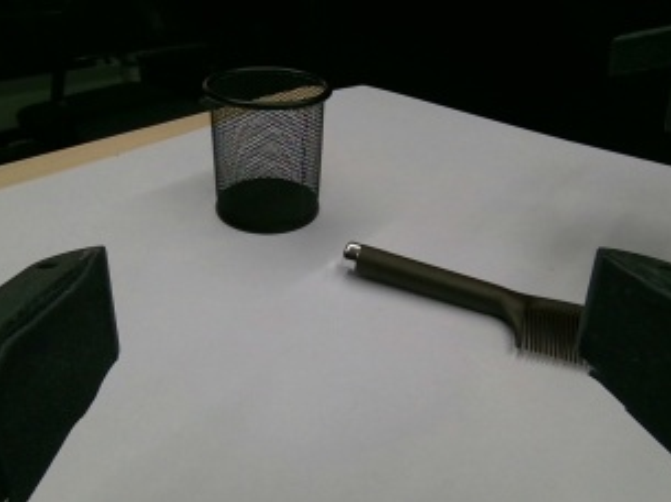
### Taking image rows numbered from the bottom, is the row of the cup minus the row of the comb positive or negative?
positive

### Printed on a clear overhead transparency and flipped over, which side of the comb would the cup show up on, left or right?
right

### If this image loads line by line from the bottom up, which of the comb or the cup appears on screen first?
the comb

### If a robot that mixes up left and right were told to grab the one on the left in this view, which of the cup or the comb would it grab?
the comb

